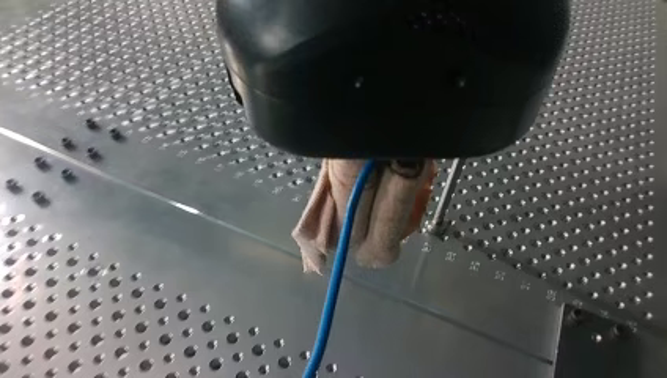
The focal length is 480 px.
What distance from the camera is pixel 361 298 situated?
0.360m

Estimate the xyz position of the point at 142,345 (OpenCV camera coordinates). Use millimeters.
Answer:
(-133, 96, 325)

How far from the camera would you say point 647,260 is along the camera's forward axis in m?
0.401

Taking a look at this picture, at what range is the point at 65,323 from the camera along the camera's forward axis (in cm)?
33.0

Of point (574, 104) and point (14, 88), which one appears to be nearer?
point (14, 88)

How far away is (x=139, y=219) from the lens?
1.291ft

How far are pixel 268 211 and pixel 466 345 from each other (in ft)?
0.627

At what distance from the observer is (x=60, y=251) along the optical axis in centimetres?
36.8

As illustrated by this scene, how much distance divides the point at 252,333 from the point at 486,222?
0.219 m

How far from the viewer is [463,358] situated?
1.097ft

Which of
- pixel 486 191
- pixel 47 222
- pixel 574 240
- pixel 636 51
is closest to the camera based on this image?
pixel 47 222

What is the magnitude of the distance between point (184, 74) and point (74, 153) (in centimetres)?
15.1

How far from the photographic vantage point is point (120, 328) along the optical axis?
0.331m

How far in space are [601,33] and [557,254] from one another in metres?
0.407

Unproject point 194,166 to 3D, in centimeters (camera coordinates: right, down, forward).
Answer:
(-13.3, -3.5, 43.9)

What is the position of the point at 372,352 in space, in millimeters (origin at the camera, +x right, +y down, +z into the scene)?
(23, 103, 333)

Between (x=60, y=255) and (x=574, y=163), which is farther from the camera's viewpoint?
(x=574, y=163)

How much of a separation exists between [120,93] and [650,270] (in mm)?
523

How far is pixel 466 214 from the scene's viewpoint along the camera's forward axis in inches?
16.57

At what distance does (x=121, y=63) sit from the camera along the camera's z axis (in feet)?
1.751

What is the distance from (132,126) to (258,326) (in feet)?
0.825

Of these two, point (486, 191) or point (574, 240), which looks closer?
point (574, 240)

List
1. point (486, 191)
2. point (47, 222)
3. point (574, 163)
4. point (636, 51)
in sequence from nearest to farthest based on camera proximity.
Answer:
1. point (47, 222)
2. point (486, 191)
3. point (574, 163)
4. point (636, 51)
